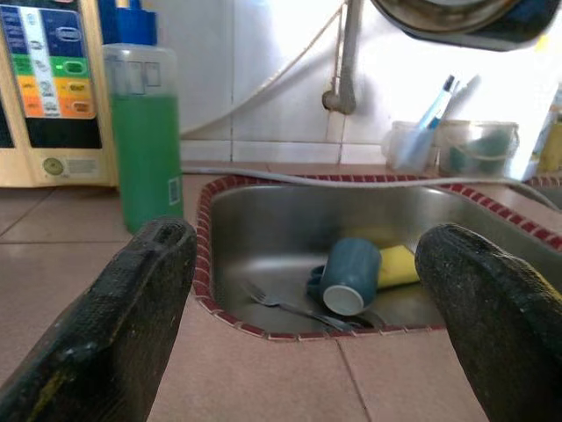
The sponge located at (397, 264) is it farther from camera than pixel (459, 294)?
yes
